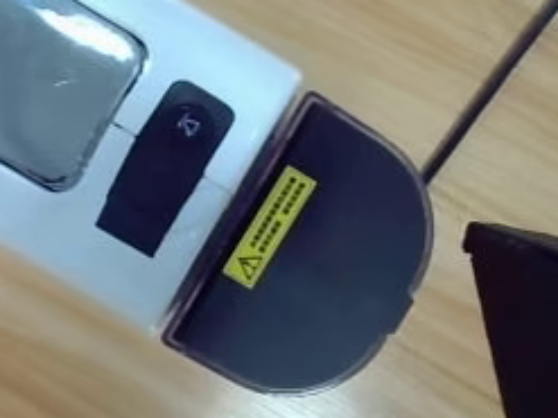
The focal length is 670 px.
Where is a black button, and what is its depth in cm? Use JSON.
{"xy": [161, 157], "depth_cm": 18.7}
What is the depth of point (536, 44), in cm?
40.2
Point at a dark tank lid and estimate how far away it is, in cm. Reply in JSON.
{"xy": [319, 249], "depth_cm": 24.0}
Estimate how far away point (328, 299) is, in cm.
24.1
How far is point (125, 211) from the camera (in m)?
0.190
